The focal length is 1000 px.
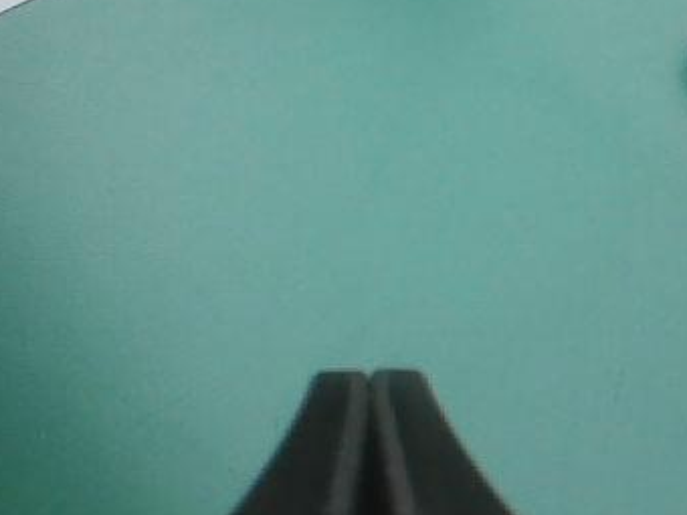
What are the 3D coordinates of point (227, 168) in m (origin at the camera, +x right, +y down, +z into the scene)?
(-0.070, -0.054, 0.604)

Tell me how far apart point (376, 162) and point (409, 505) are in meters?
0.517

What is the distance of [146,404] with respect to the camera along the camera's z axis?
532 millimetres

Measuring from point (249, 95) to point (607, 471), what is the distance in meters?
0.311

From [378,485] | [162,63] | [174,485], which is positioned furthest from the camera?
[162,63]

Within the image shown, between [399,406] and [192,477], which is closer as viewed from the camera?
[399,406]

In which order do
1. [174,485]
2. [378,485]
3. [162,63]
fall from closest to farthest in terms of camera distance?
1. [378,485]
2. [174,485]
3. [162,63]

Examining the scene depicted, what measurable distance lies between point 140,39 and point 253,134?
11.5 centimetres

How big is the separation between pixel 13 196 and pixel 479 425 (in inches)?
12.10

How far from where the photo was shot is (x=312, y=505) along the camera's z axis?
0.287 feet

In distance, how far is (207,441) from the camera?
520 mm

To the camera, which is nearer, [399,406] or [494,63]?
[399,406]

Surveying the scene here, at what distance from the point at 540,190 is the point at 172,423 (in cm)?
24.4

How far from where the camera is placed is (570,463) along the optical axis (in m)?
0.500

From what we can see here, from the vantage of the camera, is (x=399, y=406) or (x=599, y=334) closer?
(x=399, y=406)

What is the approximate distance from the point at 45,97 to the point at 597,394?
38.5 centimetres

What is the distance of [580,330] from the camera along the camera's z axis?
21.07 inches

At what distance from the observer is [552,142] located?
1.959ft

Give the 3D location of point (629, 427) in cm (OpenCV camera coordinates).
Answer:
(14.3, 8.5, 50.7)

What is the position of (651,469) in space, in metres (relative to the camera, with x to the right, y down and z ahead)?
(0.150, 0.103, 0.496)

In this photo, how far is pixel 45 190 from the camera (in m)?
0.605

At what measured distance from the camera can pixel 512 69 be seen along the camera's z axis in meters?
0.628

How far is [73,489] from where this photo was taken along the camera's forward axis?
0.512 m
